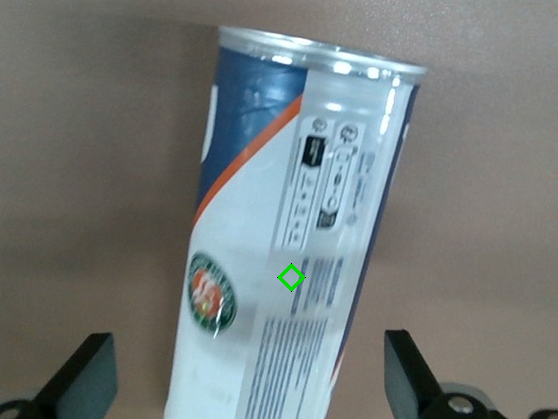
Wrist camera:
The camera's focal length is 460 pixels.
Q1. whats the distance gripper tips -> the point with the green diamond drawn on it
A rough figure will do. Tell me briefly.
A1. About 0.03m.

